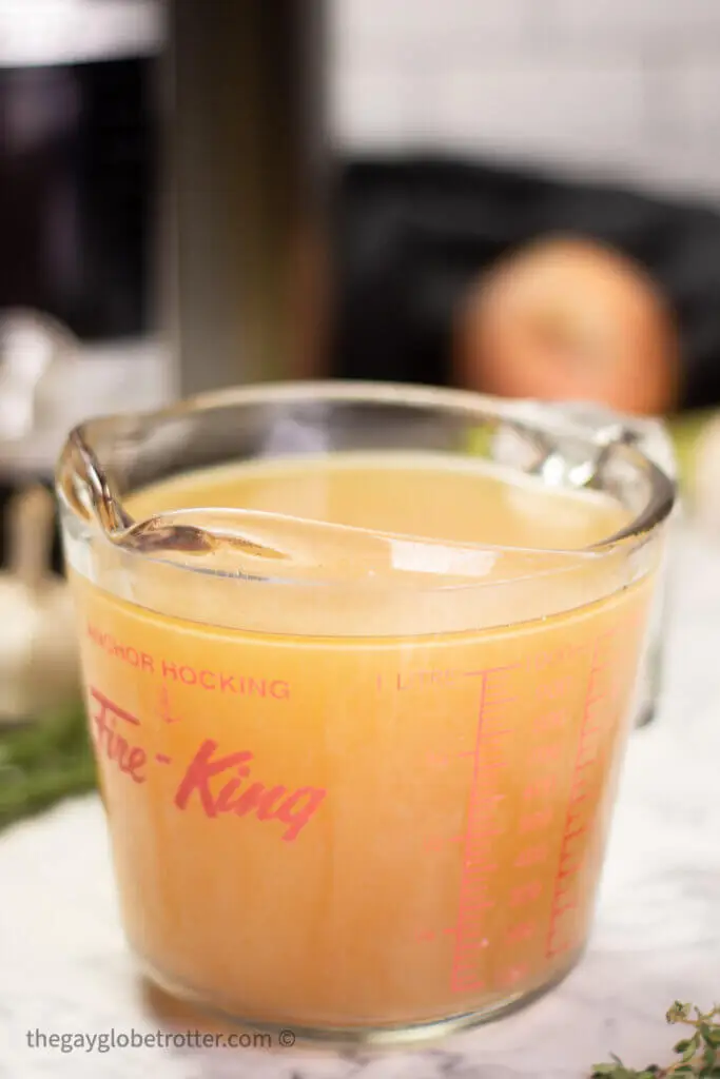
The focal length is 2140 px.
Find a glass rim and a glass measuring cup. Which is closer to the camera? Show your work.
Glass rim: pixel (350, 394), depth ≈ 58.9 cm
Glass measuring cup: pixel (361, 691), depth ≈ 46.4 cm
Compare the depths: 46.4 < 58.9
Answer: glass measuring cup
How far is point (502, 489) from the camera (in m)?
0.576
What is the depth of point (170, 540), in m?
0.472
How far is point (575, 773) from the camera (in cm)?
49.8
